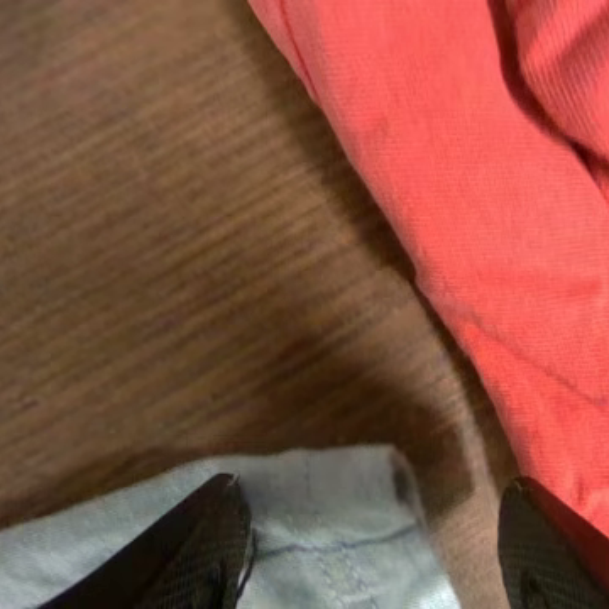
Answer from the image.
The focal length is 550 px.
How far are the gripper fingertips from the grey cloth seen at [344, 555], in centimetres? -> 1.6 centimetres
